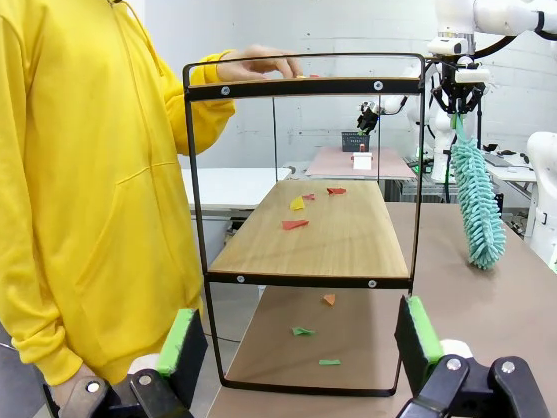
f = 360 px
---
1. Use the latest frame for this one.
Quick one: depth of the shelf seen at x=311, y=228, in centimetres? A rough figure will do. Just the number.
46
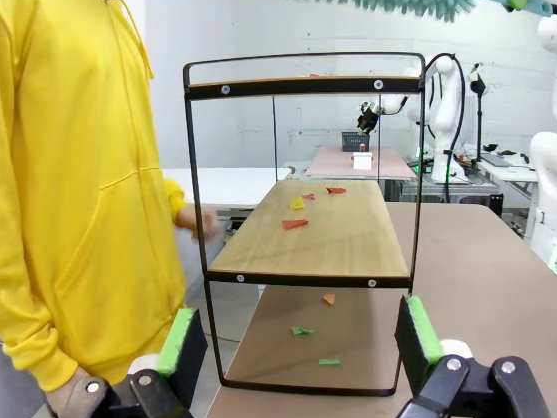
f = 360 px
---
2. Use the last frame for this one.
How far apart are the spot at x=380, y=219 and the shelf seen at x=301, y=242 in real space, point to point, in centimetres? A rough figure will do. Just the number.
13
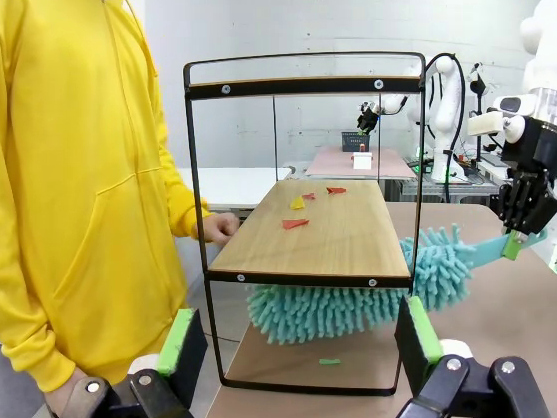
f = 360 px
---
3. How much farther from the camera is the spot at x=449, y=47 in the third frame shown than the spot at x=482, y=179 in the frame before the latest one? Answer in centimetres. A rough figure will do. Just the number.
112
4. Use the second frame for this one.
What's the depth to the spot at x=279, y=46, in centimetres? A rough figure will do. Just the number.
333
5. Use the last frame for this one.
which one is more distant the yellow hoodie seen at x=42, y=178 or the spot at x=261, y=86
yellow hoodie seen at x=42, y=178
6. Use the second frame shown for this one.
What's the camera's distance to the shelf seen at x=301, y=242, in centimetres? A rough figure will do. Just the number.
41
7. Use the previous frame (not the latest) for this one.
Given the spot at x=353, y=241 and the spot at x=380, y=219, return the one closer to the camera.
spot at x=353, y=241
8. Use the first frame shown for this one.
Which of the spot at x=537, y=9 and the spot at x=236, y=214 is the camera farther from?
spot at x=236, y=214
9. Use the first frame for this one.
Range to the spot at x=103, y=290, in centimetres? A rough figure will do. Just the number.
44
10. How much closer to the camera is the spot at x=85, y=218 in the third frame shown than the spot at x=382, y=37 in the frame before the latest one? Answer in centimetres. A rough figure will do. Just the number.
272
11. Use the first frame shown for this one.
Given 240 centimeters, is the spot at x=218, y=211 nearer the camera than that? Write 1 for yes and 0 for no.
1
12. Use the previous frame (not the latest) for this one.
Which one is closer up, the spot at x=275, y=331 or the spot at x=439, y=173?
spot at x=275, y=331
